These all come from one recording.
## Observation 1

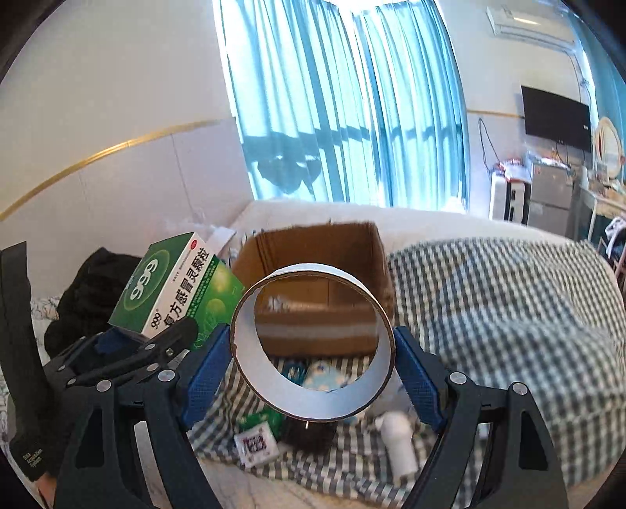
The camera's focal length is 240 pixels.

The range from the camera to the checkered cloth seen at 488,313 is 33.3 cm.
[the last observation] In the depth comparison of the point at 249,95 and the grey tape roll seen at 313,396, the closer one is the grey tape roll seen at 313,396.
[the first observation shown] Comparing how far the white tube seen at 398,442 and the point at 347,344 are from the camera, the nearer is the white tube seen at 398,442.
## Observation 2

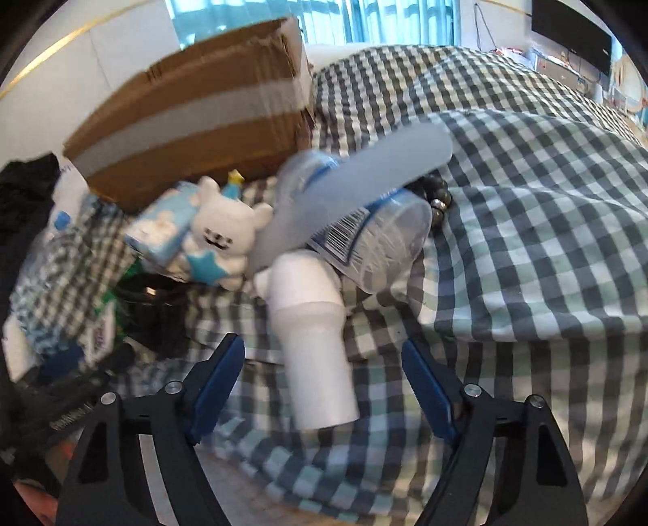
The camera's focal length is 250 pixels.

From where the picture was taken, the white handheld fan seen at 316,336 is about 12.1 cm away.
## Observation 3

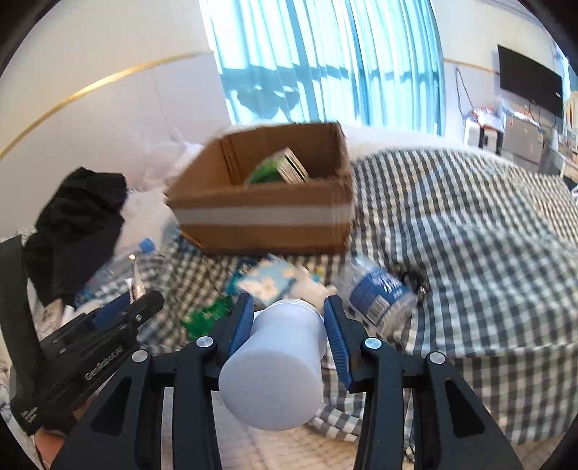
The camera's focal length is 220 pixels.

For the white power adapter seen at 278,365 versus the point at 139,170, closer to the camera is the white power adapter seen at 278,365.
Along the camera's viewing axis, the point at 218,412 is 18.7 cm out.
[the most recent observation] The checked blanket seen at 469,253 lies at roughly 20.8 cm from the camera.
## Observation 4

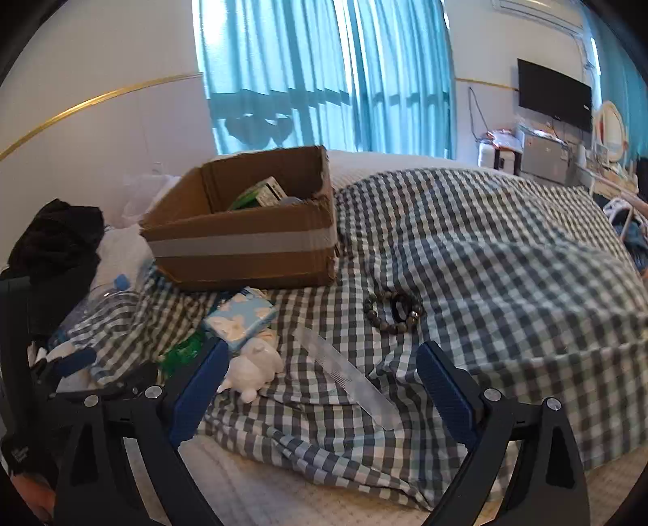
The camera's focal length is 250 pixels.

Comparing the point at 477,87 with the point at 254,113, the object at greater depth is the point at 477,87.
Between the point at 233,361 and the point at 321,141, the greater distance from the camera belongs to the point at 321,141.
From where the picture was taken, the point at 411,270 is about 30.7 cm away.
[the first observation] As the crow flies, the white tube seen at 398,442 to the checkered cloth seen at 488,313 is 26.3 cm.
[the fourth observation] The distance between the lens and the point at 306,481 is 16.4 cm.
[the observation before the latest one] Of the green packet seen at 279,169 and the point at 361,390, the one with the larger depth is the green packet seen at 279,169.
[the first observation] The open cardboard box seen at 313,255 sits 53.7 cm from the camera.
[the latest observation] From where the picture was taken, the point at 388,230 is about 41.9 cm away.
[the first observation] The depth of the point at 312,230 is 50.7 cm.
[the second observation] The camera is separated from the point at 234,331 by 15.4 cm.
